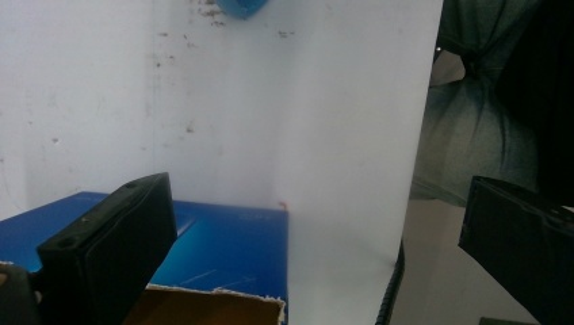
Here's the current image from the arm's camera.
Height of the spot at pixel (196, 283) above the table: 15.2 cm
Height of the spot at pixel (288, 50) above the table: 0.0 cm
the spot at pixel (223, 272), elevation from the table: 13.6 cm
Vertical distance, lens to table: 32.9 cm
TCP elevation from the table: 21.9 cm
